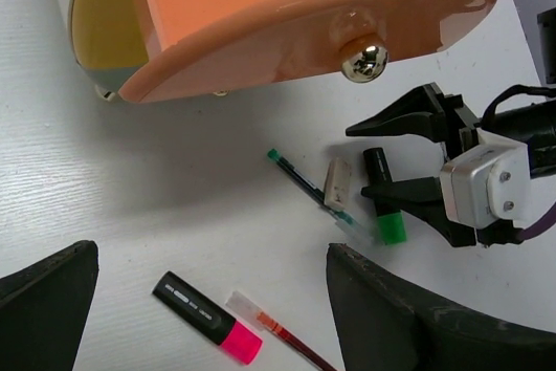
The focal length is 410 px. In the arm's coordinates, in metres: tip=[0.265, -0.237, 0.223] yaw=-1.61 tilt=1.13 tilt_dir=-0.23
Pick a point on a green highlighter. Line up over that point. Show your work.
Green highlighter: at (390, 217)
Spot straight below the gripper: (122, 274)
Error right in the picture ≈ 0.268 m
Error up in the picture ≈ 0.064 m
Picture right, in the arm's axes = (cos(yaw), sin(yaw)) = (cos(-1.61), sin(-1.61)) = (-0.039, -0.999)
Picture up, in the arm's axes = (-sin(yaw), cos(yaw)) = (0.999, -0.039)
Move = error right · picture right + error up · picture up = 0.268 · (-0.039, -0.999) + 0.064 · (0.999, -0.039) = (0.053, -0.270) m
New position = tip + move = (0.265, -0.237) + (0.053, -0.270) = (0.318, -0.507) m
Distance to move = √(0.053² + (-0.270)²) = 0.275 m
Lined up before the move (within 0.02 m)? 0.275 ≥ 0.02, so no
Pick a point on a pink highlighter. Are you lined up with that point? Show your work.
Pink highlighter: at (188, 303)
Spot straight below the gripper: (122, 274)
Error right in the picture ≈ 0.054 m
Error up in the picture ≈ -0.023 m
Picture right, in the arm's axes = (cos(yaw), sin(yaw)) = (cos(-1.61), sin(-1.61)) = (-0.039, -0.999)
Picture up, in the arm's axes = (-sin(yaw), cos(yaw)) = (0.999, -0.039)
Move = error right · picture right + error up · picture up = 0.054 · (-0.039, -0.999) + (-0.023) · (0.999, -0.039) = (-0.025, -0.053) m
New position = tip + move = (0.265, -0.237) + (-0.025, -0.053) = (0.240, -0.290) m
Distance to move = √((-0.025)² + (-0.053)²) = 0.059 m
Lined up (within 0.02 m)? 0.059 ≥ 0.02, so no
